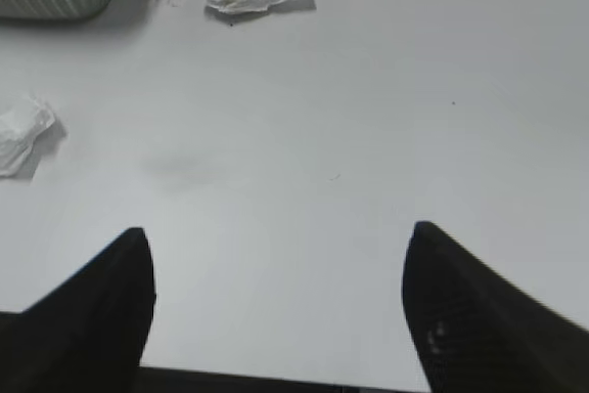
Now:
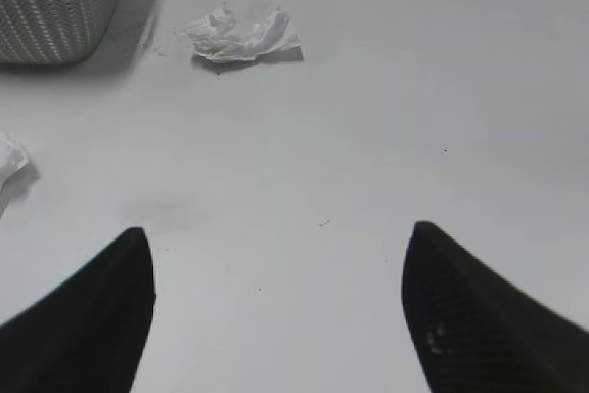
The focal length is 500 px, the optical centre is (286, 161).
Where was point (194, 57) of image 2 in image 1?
[207, 9]
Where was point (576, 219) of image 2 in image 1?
[579, 168]
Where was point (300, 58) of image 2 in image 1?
[312, 7]
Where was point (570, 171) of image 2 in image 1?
[577, 121]
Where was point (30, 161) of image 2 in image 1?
[56, 119]
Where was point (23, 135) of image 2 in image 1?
[46, 92]
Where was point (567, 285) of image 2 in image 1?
[565, 231]
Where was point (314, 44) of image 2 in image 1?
out of view
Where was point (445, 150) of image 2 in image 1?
[455, 102]
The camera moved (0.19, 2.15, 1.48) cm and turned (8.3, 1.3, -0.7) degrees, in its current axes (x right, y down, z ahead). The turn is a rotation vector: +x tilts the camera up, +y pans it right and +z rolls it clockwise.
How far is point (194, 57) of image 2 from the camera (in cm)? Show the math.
Match in image 1: (207, 9)
Lens distortion: small
With the camera's turn undone = (207, 9) rotated by (-8.3, -1.3, 0.7) degrees = (199, 84)
Parallax in y = 84 - 57 = 27 px
Pixels from centre = 84 - 161 = -77 px
Depth = (focal length × move down - pixels from centre × move ahead) / parallax = (500 × 2.15 - (-77) × 1.48) / 27 = (1075 - (-113.96)) / 27 = 1188.96 / 27 = 44.0 cm
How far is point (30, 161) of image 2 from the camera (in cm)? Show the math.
Match in image 1: (56, 119)
Lens distortion: small
With the camera's turn undone = (56, 119) rotated by (-8.3, -1.3, 0.7) degrees = (43, 189)
Parallax in y = 189 - 161 = 28 px
Pixels from centre = 189 - 161 = 28 px
Depth = (focal length × move down - pixels from centre × move ahead) / parallax = (500 × 2.15 - 28 × 1.48) / 28 = (1075 - 41.44) / 28 = 1033.56 / 28 = 36.9 cm
